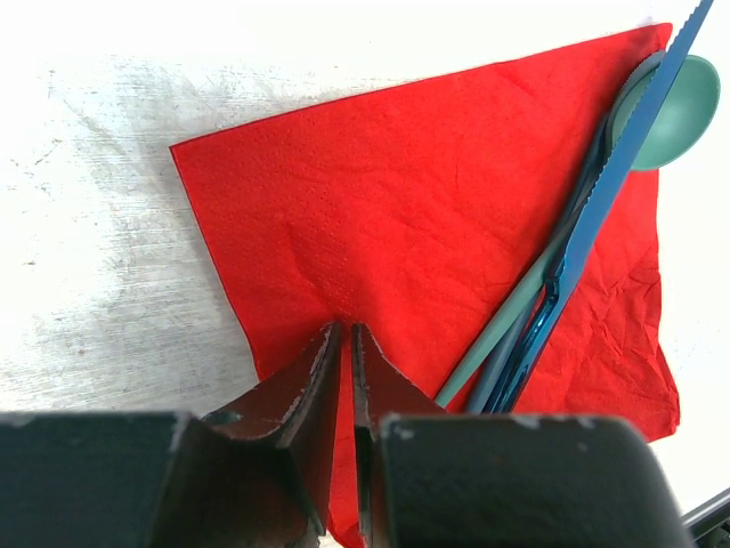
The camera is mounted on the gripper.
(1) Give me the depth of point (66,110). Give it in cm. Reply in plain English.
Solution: Point (66,110) appears at a camera distance of 10.1 centimetres.
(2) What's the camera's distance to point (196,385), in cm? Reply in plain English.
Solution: The camera is separated from point (196,385) by 13.7 centimetres.
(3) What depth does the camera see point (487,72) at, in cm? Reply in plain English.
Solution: From the viewpoint of this photo, point (487,72) is 14.8 centimetres away.
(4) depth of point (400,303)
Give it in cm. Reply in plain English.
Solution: The estimated depth of point (400,303) from the camera is 15.9 centimetres.
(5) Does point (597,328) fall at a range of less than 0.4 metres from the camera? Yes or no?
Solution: Yes
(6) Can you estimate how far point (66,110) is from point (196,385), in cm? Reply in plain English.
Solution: Taking depth into account, point (196,385) and point (66,110) are 8.1 centimetres apart.
